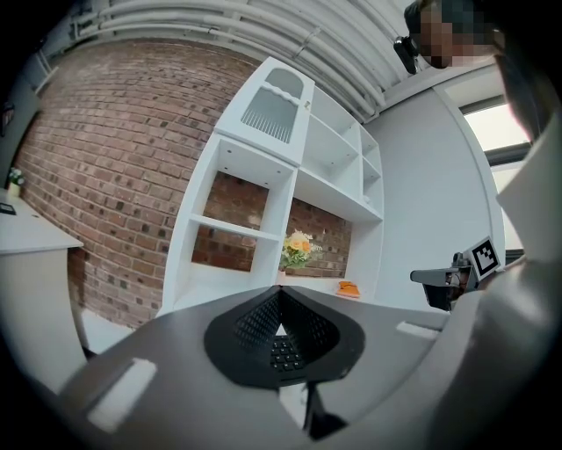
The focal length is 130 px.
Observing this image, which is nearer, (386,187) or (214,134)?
(214,134)

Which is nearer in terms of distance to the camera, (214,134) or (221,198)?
(214,134)

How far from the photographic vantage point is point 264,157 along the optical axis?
399 mm

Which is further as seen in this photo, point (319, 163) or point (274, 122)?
point (319, 163)

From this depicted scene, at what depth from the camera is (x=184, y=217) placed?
0.282m

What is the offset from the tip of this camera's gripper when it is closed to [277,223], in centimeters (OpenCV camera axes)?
(-2.5, -4.8, 33.1)

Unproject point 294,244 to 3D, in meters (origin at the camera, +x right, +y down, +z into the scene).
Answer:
(0.044, 0.079, 0.454)

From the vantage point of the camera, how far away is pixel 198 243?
55.3 cm

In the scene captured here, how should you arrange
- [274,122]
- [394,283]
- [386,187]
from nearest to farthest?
1. [274,122]
2. [394,283]
3. [386,187]

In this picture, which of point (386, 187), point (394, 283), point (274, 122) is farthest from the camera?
point (386, 187)

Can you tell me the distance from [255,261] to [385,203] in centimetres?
90.2

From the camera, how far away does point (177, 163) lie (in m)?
0.522

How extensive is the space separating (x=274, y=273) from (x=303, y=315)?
0.320m

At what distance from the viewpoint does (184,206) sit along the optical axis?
283 mm

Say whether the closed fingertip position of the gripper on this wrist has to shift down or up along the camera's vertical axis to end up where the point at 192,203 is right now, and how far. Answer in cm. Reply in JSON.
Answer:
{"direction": "up", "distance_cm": 10.0}

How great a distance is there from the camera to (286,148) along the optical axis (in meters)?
0.413

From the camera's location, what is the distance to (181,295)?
30.6 centimetres

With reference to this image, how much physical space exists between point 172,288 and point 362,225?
107.1cm

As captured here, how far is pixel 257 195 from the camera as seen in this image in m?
0.704

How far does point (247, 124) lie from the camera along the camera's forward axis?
1.177 ft

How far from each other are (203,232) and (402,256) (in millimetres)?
1078

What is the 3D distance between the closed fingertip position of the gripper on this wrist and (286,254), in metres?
0.359

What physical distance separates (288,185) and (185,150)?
0.576 m

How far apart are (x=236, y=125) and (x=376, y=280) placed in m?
1.039

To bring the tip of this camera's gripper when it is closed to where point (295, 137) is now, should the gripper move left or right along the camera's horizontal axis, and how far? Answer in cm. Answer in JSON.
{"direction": "right", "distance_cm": 4.1}

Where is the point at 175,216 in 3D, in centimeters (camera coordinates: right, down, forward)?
(-49.1, -2.5, 51.1)

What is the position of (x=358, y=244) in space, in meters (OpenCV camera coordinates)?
(0.551, 0.163, 0.866)
